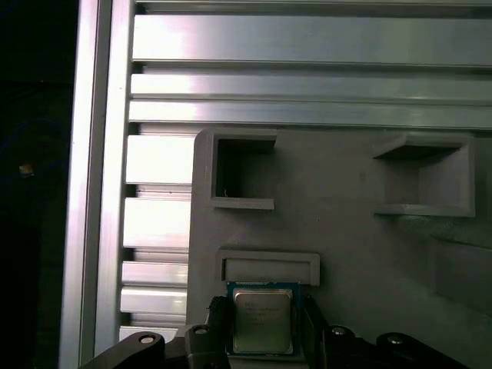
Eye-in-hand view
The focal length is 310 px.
Find the depth of the grey moulded fixture tray at (429,172).

Approximately 16.6 cm

In the real world, how wide is the grey moulded fixture tray at (429,172)?

Approximately 4.6 cm

What's the actual width across the small square silver-topped cpu?

Approximately 2.7 cm

What's the range from the camera to the grey parts tray at (390,207)?

Approximately 16.1 cm

